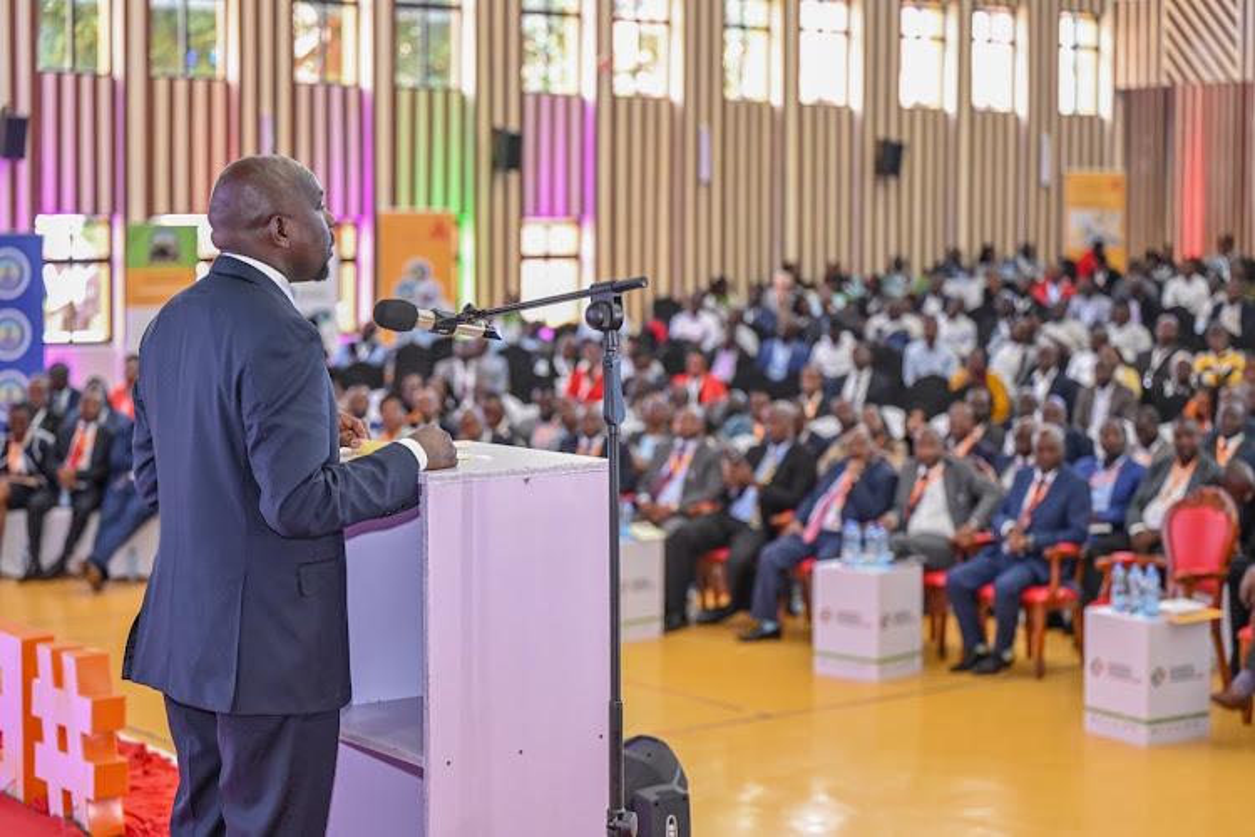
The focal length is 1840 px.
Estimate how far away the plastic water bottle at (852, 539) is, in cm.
889.8
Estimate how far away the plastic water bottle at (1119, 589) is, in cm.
742.6
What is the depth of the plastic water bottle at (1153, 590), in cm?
726.2
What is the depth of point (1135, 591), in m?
7.309
